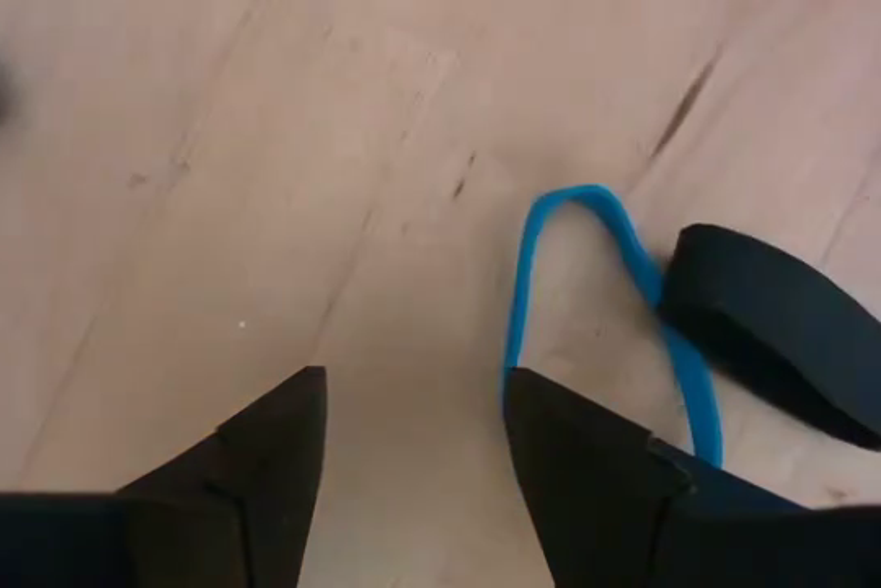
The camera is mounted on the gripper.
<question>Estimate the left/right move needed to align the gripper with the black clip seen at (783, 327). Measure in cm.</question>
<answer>right by 7</answer>
